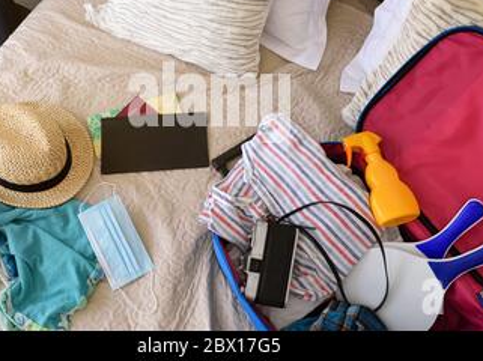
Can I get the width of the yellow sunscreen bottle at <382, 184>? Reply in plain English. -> The span of the yellow sunscreen bottle at <382, 184> from edge to edge is 0.06m.
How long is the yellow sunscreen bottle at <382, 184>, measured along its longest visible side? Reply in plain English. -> The maximum extent of the yellow sunscreen bottle at <382, 184> is roughly 0.19m.
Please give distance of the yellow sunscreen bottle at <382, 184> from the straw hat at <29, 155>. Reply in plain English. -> Going straight from the yellow sunscreen bottle at <382, 184> to the straw hat at <29, 155> covers 0.69m.
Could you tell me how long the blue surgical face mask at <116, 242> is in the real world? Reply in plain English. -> Lengthwise, the blue surgical face mask at <116, 242> comes in at around 0.17m.
